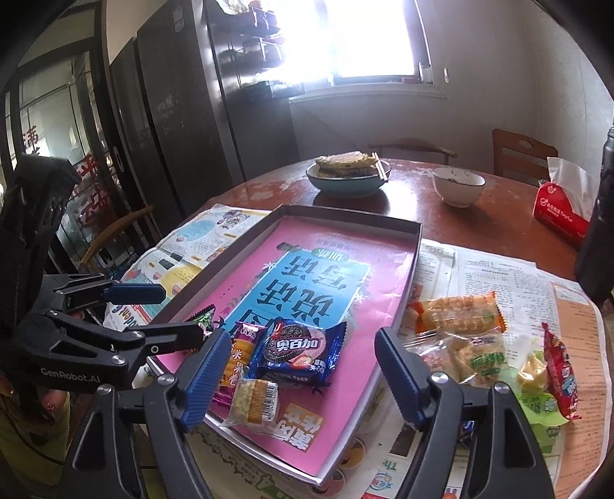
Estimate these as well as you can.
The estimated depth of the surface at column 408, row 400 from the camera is 7.2 centimeters.
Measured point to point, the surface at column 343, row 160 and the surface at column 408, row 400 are 46.4 centimeters apart.
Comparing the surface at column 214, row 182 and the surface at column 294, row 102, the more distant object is the surface at column 294, row 102.
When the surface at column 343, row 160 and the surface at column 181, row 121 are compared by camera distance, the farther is the surface at column 181, row 121.
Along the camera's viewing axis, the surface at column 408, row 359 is 8.6 centimeters out.
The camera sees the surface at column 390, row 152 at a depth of 113.2 centimeters.
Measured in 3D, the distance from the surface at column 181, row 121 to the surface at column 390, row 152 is 107.7 centimeters.
